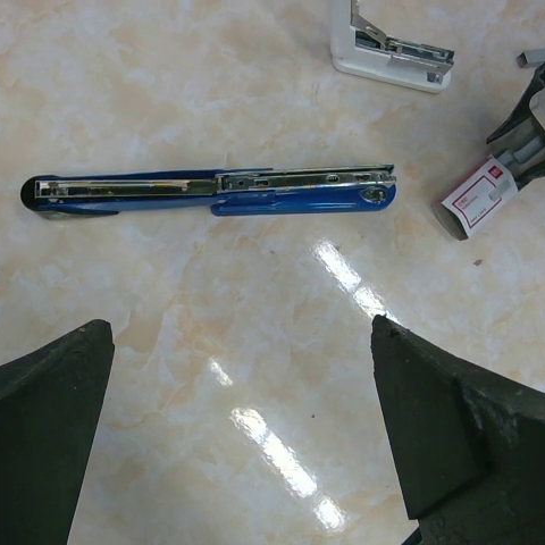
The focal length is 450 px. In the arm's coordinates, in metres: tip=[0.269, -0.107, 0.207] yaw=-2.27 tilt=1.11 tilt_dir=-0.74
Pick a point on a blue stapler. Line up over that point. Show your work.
Blue stapler: pixel (350, 187)
Spot straight below the gripper: (221, 357)
Gap right in the picture ≈ 0.098 m
Gap up in the picture ≈ 0.129 m
Picture right, in the arm's axes = (cos(yaw), sin(yaw)) = (cos(-2.27), sin(-2.27)) = (-0.644, -0.765)
Picture up, in the arm's axes = (-sin(yaw), cos(yaw)) = (0.765, -0.644)
Move = gap right * picture right + gap up * picture up = 0.098 * (-0.644, -0.765) + 0.129 * (0.765, -0.644) = (0.036, -0.158) m
Target = tip + move = (0.269, -0.107) + (0.036, -0.158) = (0.305, -0.265) m
Length of the move = sqrt(0.036^2 + (-0.158)^2) = 0.162 m
Lined up before the move (within 0.02 m)? 0.162 >= 0.02, so no
